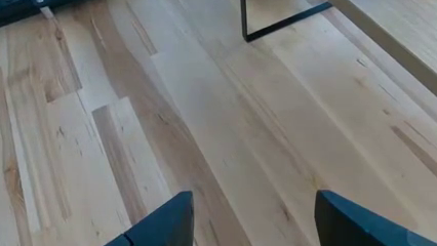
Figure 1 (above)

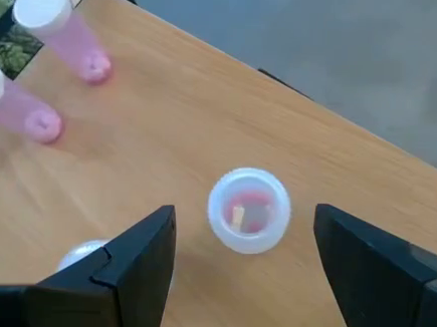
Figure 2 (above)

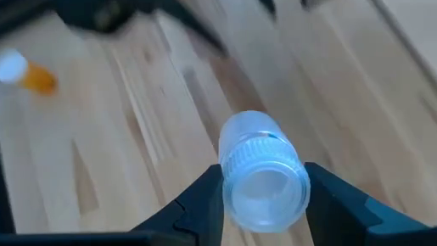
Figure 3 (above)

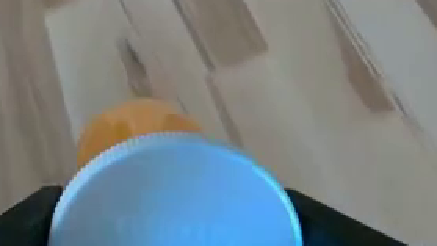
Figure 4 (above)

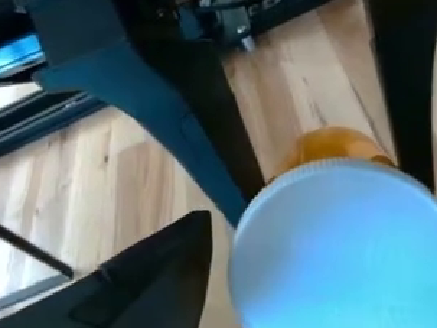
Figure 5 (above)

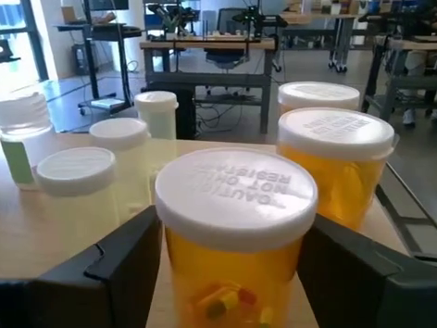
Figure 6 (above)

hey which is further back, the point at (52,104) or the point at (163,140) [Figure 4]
The point at (52,104) is farther.
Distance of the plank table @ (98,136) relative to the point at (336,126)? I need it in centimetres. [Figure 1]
roughly 24.9 cm
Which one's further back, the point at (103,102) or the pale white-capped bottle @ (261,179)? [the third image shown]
I'd go with the point at (103,102).
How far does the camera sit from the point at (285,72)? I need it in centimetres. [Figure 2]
It's 99.0 cm away.
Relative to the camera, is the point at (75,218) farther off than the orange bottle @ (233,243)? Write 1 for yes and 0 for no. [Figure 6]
1
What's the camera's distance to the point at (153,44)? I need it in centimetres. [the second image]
It's about 21.5 cm away.
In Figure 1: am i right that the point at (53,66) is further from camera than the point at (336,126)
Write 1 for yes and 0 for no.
1
